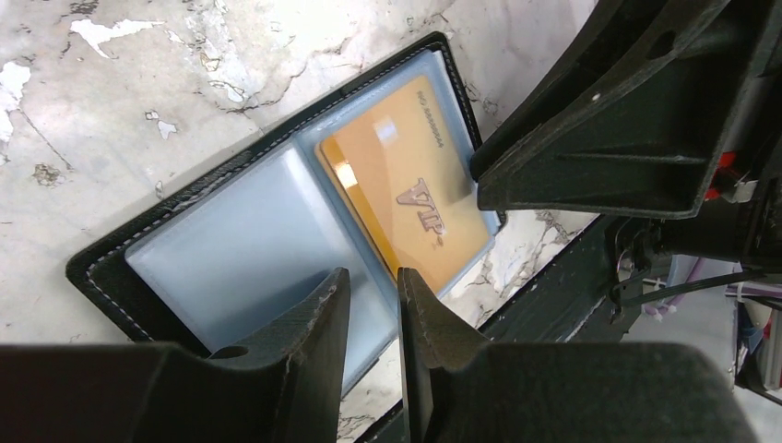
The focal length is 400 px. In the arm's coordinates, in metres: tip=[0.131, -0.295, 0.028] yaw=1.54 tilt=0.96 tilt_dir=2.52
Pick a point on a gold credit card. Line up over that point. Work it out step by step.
Gold credit card: pixel (406, 185)
Going straight down, the gripper lands at: (359, 271)
Offset right in the image: about 0.021 m
Offset up in the image: about 0.034 m
Image right, in the arm's axes = (cos(yaw), sin(yaw)) = (cos(1.54), sin(1.54)) = (0.031, 1.000)
Image up, in the arm's axes = (-sin(yaw), cos(yaw)) = (-1.000, 0.031)
Move = offset right * image right + offset up * image up = 0.021 * (0.031, 1.000) + 0.034 * (-1.000, 0.031) = (-0.033, 0.022) m
Goal = tip + move = (0.131, -0.295) + (-0.033, 0.022) = (0.098, -0.273) m
Distance to move = sqrt((-0.033)^2 + 0.022^2) = 0.040 m
Already lined up (within 0.02 m)? 0.040 >= 0.02, so no
